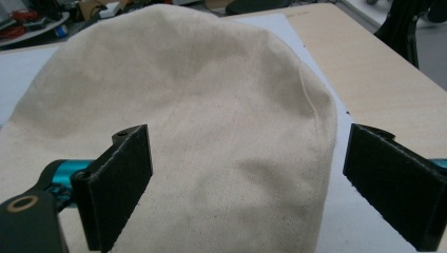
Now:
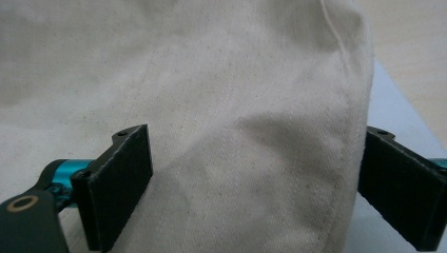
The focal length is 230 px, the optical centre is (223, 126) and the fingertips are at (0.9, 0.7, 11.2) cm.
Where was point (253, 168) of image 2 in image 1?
[243, 200]
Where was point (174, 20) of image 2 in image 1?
[195, 84]
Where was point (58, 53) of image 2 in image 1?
[104, 102]
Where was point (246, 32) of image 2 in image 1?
[248, 97]
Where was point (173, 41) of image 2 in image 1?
[192, 99]
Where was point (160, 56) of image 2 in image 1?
[181, 109]
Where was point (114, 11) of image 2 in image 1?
[151, 74]
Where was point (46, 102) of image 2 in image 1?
[87, 138]
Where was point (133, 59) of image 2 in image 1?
[159, 110]
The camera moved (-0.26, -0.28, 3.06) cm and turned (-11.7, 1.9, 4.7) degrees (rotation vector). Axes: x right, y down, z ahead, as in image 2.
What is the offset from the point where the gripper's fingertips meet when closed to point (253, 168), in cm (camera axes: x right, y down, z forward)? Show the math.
Same point in image 1: (243, 200)
Lens distortion: small
Without the rotation = (243, 200) rotated by (11.7, -1.9, -4.7) degrees = (238, 149)
Disparity in y = 149 - 168 = -19 px
Pixels from centre = 149 - 126 = 23 px
Depth = (focal length * move down - pixels from centre * move ahead) / disparity = (230 * (-0.28) - 23 * 3.06) / (-19) = (-64.4 - 70.38) / (-19) = -134.78 / (-19) = 7.1 cm
Right of the camera = (x - centre x) * depth / focal length = (253 - 223) * 7.1 / 230 = 0.9 cm
Down from the camera = (y - centre y) * depth / focal length = (168 - 126) * 7.1 / 230 = 1.3 cm
From the fingertips = (right, down, depth) - fingertips = (0.9, 1.3, 7.1) - (0.9, 0.7, 11.2) = (0.0, 0.6, -4.1) cm
Would the fingertips close on that exact spot? maybe
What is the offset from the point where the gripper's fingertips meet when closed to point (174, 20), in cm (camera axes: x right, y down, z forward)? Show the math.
Same point in image 1: (195, 84)
Lens distortion: small
Without the rotation = (195, 84) rotated by (11.7, -1.9, -4.7) degrees = (180, 36)
Disparity in y = 36 - 20 = 16 px
Pixels from centre = 36 - 126 = -90 px
Depth = (focal length * move down - pixels from centre * move ahead) / disparity = (230 * (-0.28) - (-90) * 3.06) / 16 = (-64.4 - (-275.4)) / 16 = 211 / 16 = 13.2 cm
Right of the camera = (x - centre x) * depth / focal length = (174 - 223) * 13.2 / 230 = -2.8 cm
Down from the camera = (y - centre y) * depth / focal length = (20 - 126) * 13.2 / 230 = -6.1 cm
From the fingertips = (right, down, depth) - fingertips = (-2.8, -6.1, 13.2) - (0.9, 0.7, 11.2) = (-3.7, -6.8, 2.0) cm
Would the fingertips close on that exact spot? no
